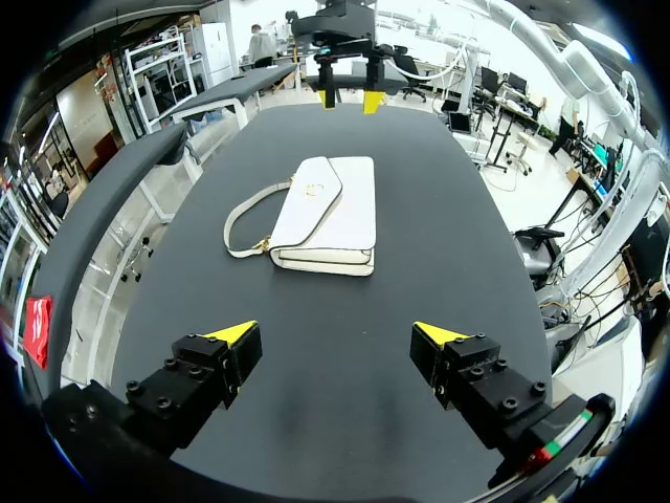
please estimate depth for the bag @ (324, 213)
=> approximately 28.0 cm
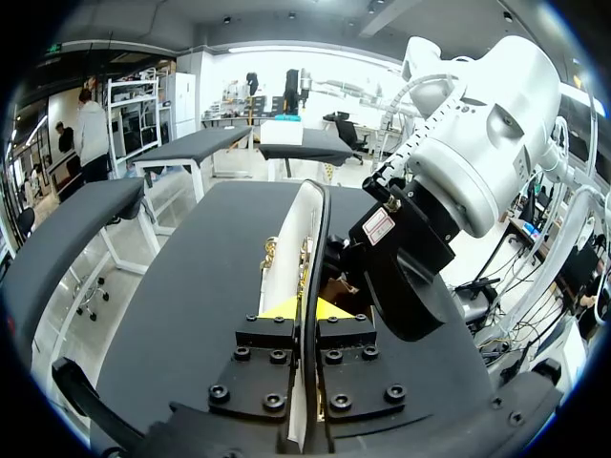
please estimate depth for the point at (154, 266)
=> approximately 36.5 cm
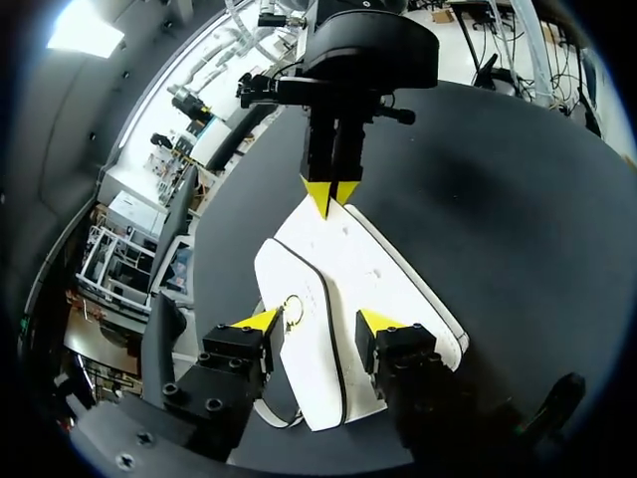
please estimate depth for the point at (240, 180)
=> approximately 57.4 cm
